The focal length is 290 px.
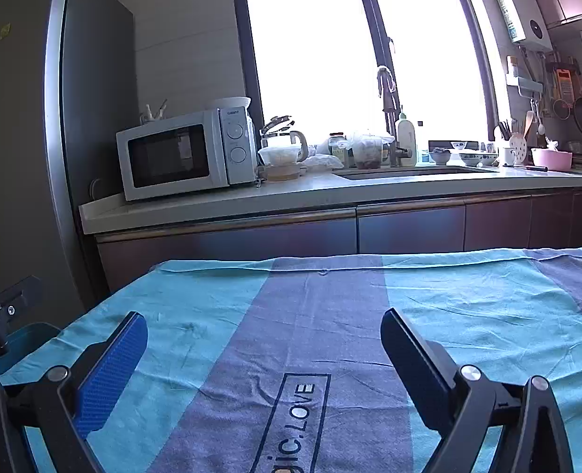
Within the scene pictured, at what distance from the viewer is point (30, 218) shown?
1.812 feet

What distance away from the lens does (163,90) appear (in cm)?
107.6

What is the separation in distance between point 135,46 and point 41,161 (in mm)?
850

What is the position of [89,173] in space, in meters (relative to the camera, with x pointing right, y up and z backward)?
(-0.619, 0.199, -0.720)

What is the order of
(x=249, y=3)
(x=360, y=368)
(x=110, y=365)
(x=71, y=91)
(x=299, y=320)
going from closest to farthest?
(x=110, y=365) → (x=360, y=368) → (x=299, y=320) → (x=71, y=91) → (x=249, y=3)

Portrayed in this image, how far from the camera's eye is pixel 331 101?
4.103ft

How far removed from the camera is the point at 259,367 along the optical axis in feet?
0.78

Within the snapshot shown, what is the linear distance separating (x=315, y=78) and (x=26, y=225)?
1.30 metres

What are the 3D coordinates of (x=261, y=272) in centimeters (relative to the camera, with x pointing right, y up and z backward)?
(-4.4, -5.5, -43.3)

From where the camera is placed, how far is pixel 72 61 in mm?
565

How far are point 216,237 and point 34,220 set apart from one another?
0.53m

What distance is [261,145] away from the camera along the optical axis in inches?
45.49

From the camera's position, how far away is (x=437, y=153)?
3.851 ft

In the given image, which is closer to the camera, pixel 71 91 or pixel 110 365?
pixel 110 365

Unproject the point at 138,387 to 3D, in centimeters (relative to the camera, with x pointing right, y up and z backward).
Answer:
(-13.1, -13.5, -20.4)

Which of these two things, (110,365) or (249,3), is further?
(249,3)

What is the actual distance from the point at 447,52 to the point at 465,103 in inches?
12.12

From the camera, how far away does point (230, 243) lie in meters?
0.70

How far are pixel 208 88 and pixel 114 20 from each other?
54.9 centimetres

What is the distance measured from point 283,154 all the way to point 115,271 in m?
0.65

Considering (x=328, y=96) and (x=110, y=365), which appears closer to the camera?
(x=110, y=365)

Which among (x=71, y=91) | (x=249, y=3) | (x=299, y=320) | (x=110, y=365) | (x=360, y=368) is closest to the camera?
(x=110, y=365)

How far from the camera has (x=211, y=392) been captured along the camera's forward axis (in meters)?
0.20
